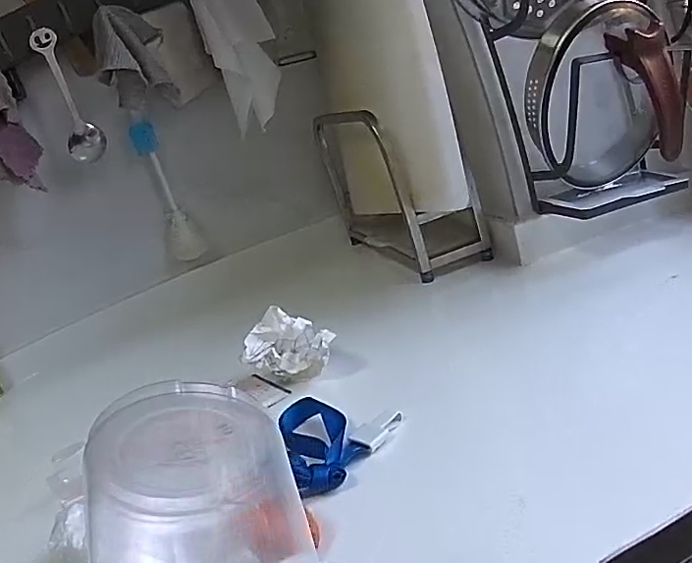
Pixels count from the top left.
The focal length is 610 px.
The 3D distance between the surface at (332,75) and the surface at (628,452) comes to 523 millimeters.
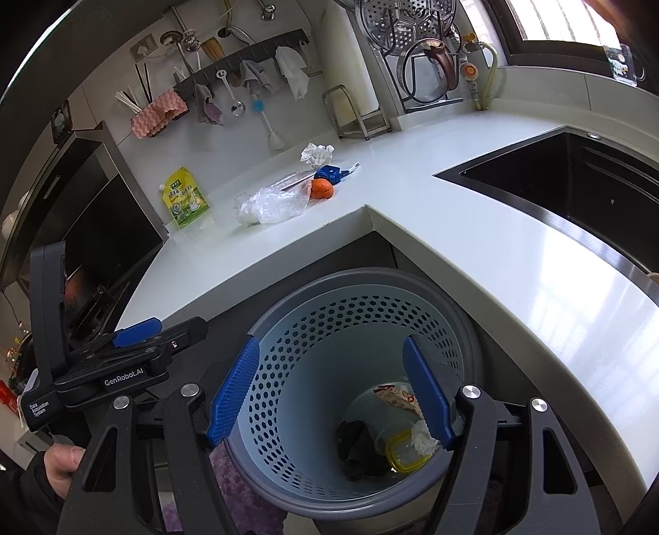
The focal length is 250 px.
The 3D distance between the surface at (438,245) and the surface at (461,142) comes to 301 millimeters.
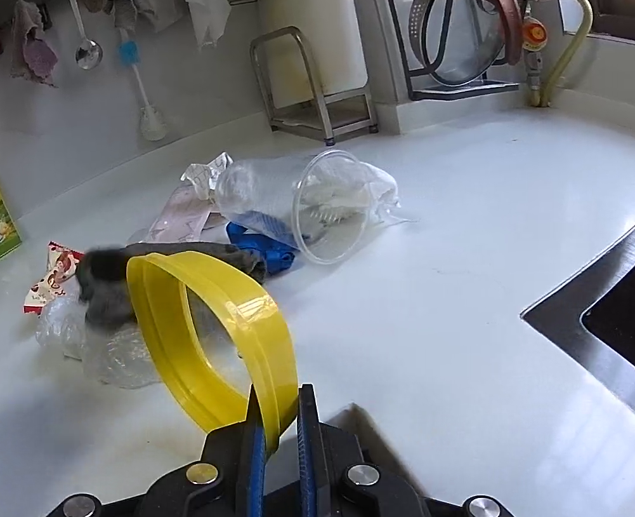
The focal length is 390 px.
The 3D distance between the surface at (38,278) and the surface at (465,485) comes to 455 millimeters.
